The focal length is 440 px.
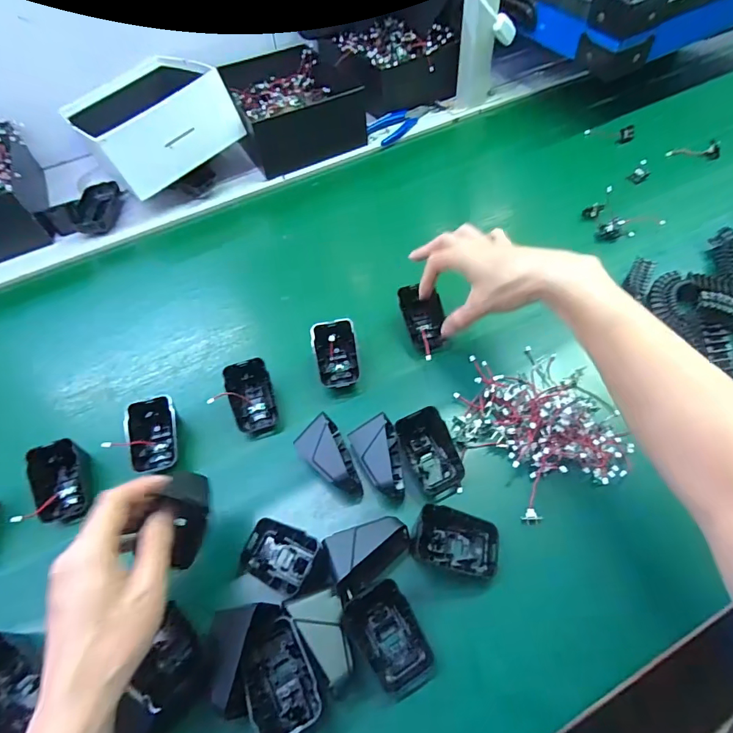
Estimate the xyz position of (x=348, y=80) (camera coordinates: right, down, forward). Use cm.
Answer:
(-3.1, -48.8, 75.1)

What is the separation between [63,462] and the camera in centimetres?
41.9

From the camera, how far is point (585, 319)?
12.77 inches

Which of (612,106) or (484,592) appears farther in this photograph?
(612,106)

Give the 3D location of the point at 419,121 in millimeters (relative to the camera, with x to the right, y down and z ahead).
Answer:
(93, -426, 765)

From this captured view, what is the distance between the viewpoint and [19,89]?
91.6 centimetres

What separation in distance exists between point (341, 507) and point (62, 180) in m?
0.790

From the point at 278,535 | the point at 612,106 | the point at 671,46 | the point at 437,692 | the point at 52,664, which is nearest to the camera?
the point at 52,664

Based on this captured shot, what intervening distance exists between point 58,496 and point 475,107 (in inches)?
32.65

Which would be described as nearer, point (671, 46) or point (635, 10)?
point (635, 10)

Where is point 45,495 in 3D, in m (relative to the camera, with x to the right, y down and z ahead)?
(-0.297, 0.119, 0.408)

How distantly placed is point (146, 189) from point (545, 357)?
56.9cm

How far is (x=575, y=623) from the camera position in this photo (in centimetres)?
33.3

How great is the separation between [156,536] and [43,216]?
1.926ft

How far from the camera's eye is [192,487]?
0.322m

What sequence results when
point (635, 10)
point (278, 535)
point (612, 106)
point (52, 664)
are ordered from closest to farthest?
point (52, 664)
point (278, 535)
point (635, 10)
point (612, 106)

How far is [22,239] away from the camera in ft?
2.047

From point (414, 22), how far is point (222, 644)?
88.7 cm

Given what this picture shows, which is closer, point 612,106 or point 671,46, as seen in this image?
point 671,46

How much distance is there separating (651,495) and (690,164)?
0.553 m

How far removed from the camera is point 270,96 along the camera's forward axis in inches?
30.98

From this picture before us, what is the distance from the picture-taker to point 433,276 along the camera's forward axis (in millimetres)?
436

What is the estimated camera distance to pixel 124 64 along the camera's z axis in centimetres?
100.2
